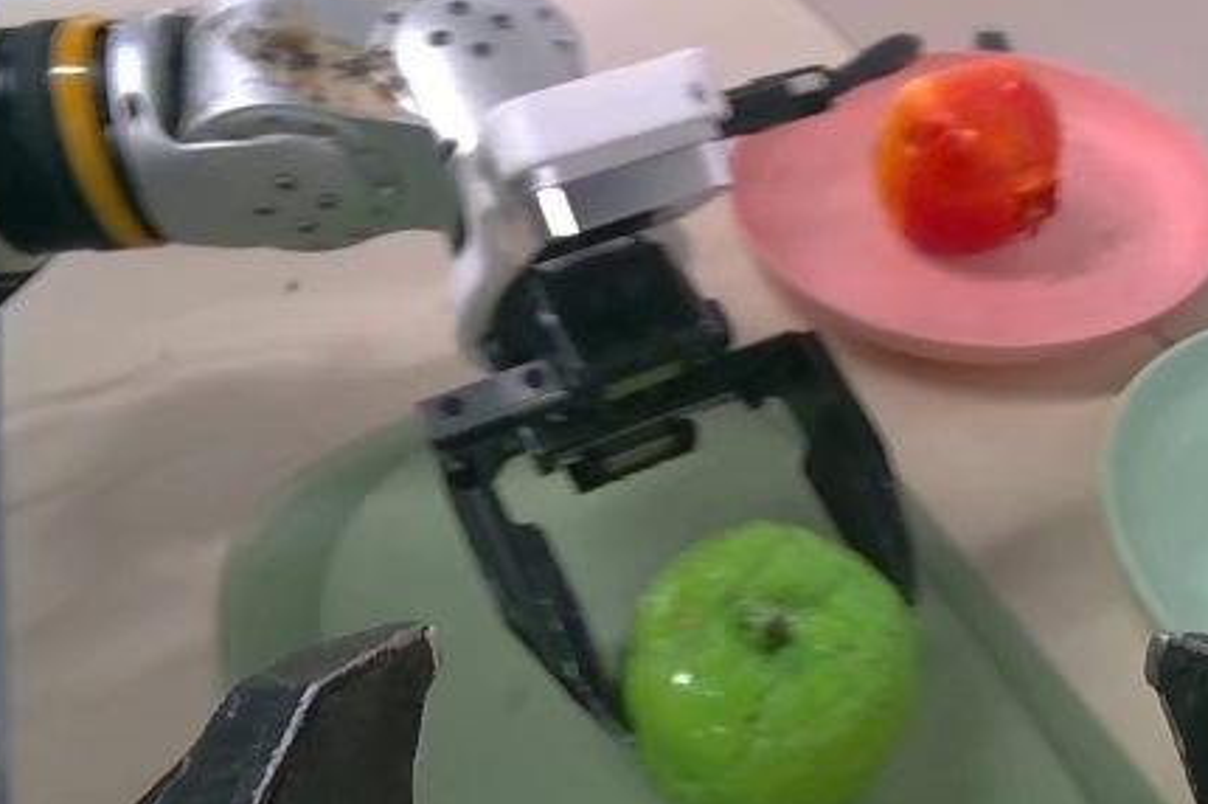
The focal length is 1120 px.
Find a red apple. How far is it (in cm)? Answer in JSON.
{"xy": [970, 139], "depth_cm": 39.4}
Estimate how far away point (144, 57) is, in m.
0.270
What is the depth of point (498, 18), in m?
0.285
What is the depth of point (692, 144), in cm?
23.3
